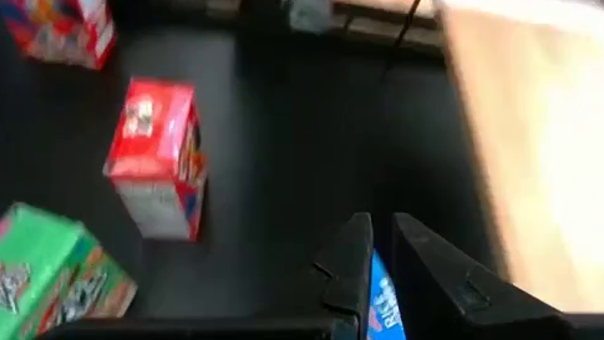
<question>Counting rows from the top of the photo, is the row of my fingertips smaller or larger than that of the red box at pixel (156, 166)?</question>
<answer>larger</answer>
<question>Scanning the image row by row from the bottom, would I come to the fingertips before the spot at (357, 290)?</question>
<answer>nope</answer>
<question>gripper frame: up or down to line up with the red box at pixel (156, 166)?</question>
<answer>down</answer>
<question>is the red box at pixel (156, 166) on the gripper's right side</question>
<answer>nope</answer>
